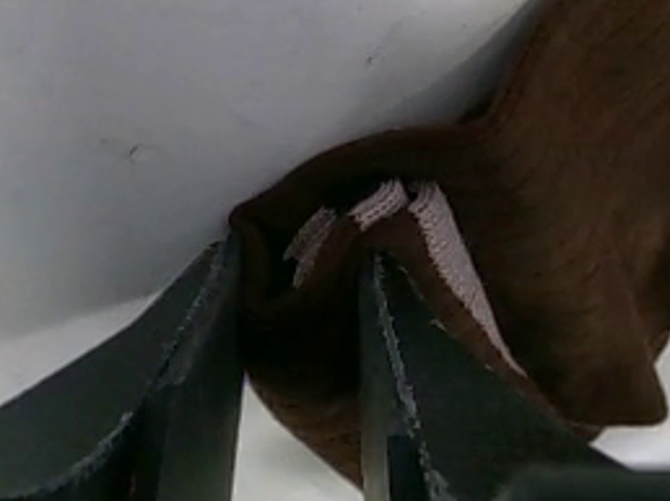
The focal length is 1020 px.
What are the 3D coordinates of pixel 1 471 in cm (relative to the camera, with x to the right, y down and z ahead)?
(-2.3, 1.5, 7.0)

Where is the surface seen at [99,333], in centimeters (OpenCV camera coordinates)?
(-3.5, 1.2, 15.5)

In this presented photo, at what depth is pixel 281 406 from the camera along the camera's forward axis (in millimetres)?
162

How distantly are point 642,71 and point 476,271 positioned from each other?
0.04 metres

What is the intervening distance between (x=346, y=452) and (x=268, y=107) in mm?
63

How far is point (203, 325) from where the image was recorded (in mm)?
117

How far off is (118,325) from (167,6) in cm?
5.5

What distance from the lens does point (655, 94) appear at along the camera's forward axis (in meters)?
0.17

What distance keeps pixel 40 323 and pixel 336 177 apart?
4.8 cm

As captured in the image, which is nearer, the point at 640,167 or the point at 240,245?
the point at 240,245

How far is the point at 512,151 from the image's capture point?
0.16m

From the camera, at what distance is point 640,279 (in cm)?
19.8

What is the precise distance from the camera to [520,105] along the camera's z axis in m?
0.15

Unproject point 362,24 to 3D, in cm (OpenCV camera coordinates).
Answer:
(0.4, -3.1, 13.5)

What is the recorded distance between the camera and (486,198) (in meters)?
0.16

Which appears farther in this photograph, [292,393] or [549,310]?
[549,310]

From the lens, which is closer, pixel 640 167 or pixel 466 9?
pixel 466 9

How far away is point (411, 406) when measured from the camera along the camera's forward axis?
89mm

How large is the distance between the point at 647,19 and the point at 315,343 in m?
0.07

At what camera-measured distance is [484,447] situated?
0.257 ft

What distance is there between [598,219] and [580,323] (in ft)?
0.07
